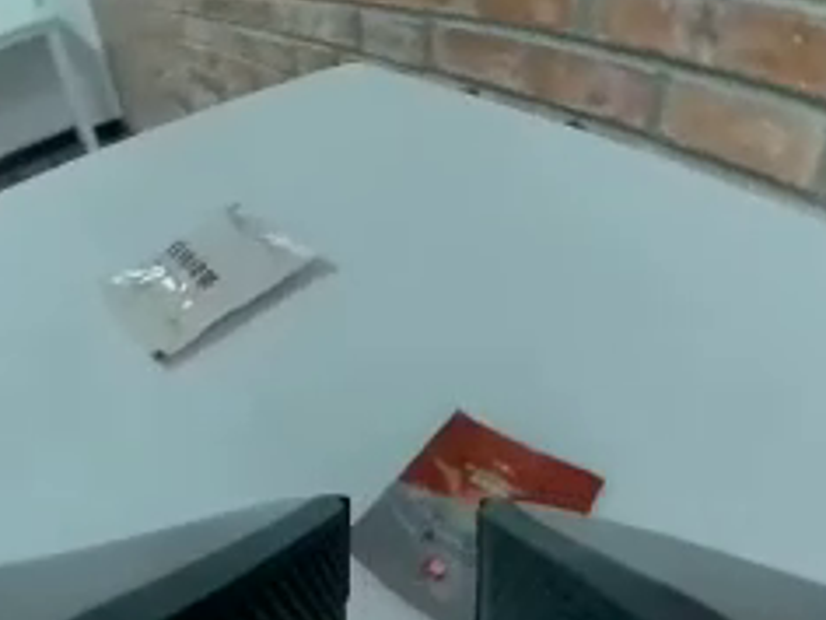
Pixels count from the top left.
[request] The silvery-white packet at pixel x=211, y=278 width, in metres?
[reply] 0.094m.
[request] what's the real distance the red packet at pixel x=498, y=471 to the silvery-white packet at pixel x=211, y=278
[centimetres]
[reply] 17.4cm.
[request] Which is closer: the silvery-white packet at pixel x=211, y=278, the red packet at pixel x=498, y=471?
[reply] The red packet.
